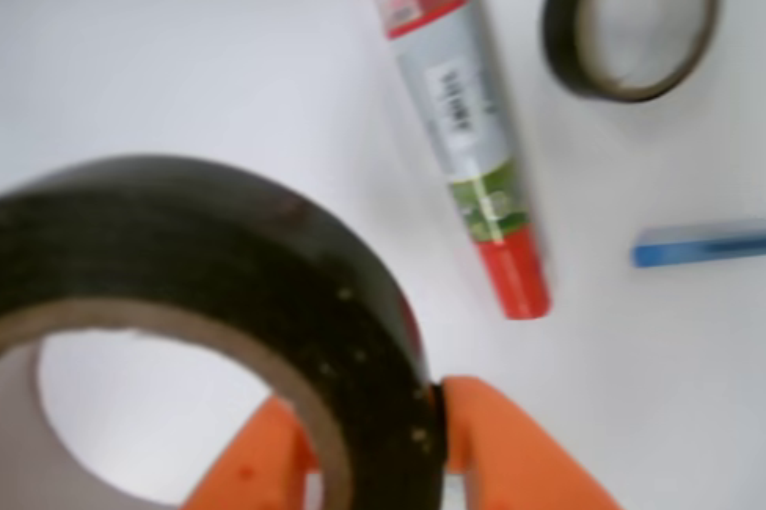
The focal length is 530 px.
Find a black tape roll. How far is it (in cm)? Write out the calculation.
Position in the image: (569, 27)
Edge pixels: (543, 9), (718, 9)
Size in the image = 718 - 543 = 175 px
Actual size ≈ 5.1 cm
Depth = focal length · actual size / size in the image = 530 · 5.1 / 175 = 15.4 cm
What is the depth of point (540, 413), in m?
0.216
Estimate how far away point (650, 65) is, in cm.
17.1
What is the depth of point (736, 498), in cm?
27.7
